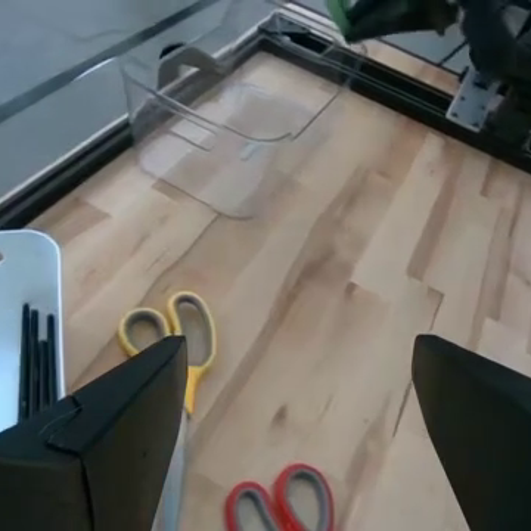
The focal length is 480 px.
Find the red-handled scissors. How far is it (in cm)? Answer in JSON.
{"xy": [275, 506], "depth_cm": 31.8}
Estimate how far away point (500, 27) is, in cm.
34.9
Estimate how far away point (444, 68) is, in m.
0.76
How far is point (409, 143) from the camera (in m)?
0.62
